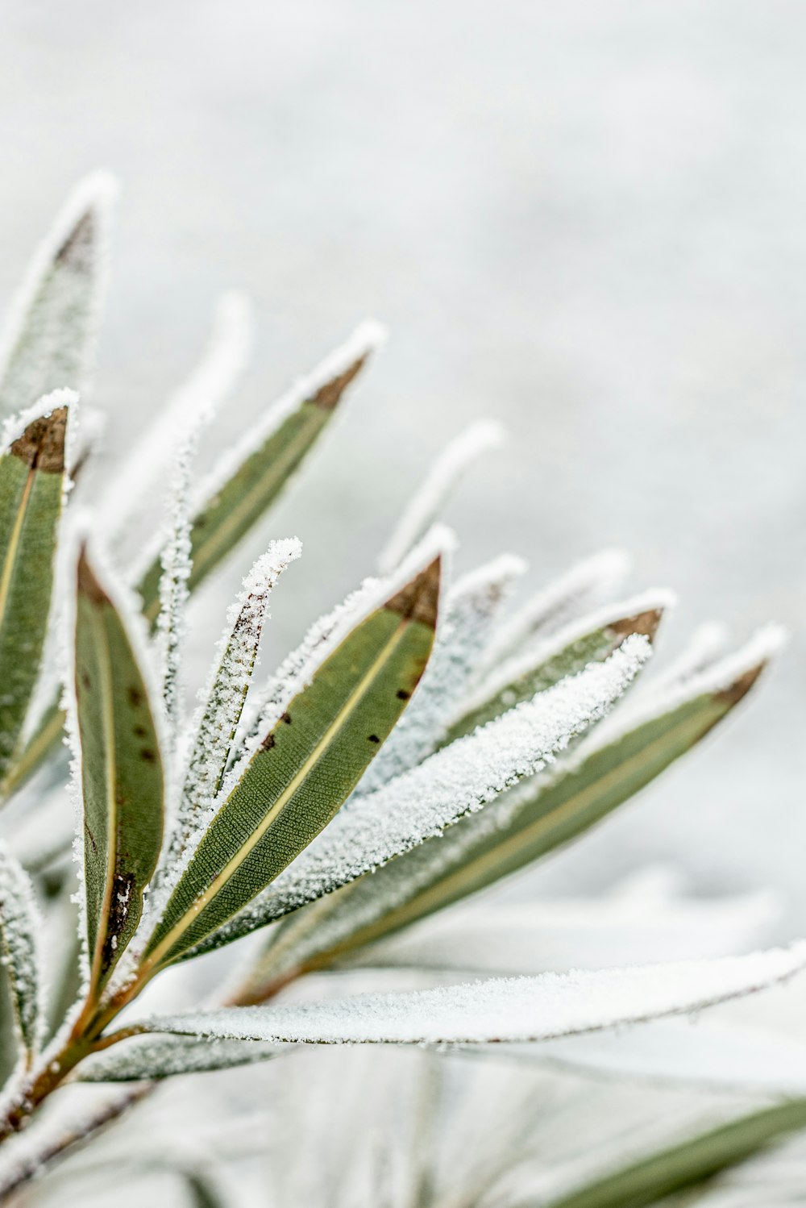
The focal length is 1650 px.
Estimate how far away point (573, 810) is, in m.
0.276
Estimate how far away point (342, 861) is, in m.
0.225
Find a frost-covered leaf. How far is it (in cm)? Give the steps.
Position in the image: (522, 815)
Edges: (266, 975), (776, 649)
Apparent size = sqrt((776 - 266)^2 + (975 - 649)^2) = 605 px
Real size: about 10.0 cm
Distance = focal length * real size / apparent size = 1650 * 10.0 / 605 = 27.3 cm
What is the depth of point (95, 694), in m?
0.198
